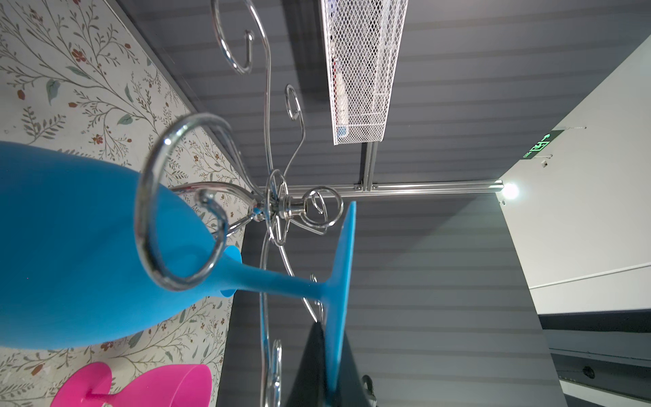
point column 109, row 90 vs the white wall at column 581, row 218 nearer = point column 109, row 90
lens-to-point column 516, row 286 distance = 71.5 centimetres
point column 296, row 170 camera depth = 83.2 centimetres
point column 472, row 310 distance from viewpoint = 70.1 centimetres
